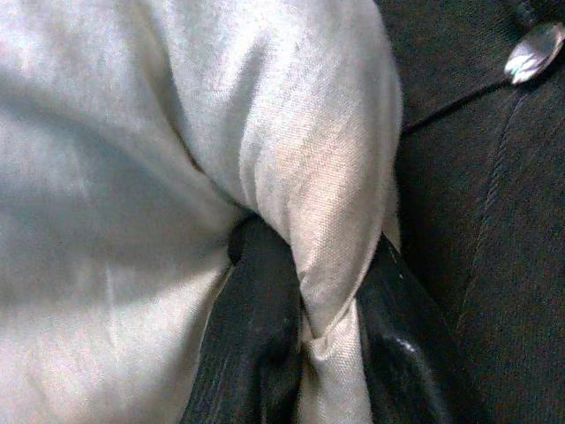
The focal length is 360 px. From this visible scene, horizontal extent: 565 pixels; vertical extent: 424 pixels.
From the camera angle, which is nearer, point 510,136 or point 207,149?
point 207,149

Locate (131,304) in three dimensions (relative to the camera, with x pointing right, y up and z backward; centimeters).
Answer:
(-3.5, -2.2, -8.3)

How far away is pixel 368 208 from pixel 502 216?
6.7cm

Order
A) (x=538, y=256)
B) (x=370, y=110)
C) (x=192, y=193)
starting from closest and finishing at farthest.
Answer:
(x=370, y=110) < (x=192, y=193) < (x=538, y=256)

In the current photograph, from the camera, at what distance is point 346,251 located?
0.205 feet

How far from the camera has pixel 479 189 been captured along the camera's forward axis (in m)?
0.115

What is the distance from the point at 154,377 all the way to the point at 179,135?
52 millimetres

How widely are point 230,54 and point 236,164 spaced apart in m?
0.021

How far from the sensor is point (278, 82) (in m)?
0.060

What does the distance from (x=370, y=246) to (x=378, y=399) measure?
0.026 meters

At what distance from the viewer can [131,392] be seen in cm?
7.8

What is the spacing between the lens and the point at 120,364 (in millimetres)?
81

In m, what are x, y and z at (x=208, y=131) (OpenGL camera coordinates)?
(-0.014, 0.015, -0.069)

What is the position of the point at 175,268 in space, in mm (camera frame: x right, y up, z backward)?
(-25, -13, -83)

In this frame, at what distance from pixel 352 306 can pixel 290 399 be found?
1.9 centimetres

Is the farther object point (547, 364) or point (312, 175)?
point (547, 364)

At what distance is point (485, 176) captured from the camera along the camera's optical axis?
4.45 inches

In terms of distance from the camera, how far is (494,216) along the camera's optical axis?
0.362ft

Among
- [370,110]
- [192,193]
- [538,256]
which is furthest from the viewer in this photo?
[538,256]

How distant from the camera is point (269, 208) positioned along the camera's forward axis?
6.8 cm

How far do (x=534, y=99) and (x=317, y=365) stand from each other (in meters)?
0.096

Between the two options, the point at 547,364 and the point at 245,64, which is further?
the point at 547,364

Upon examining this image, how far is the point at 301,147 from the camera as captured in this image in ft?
0.201
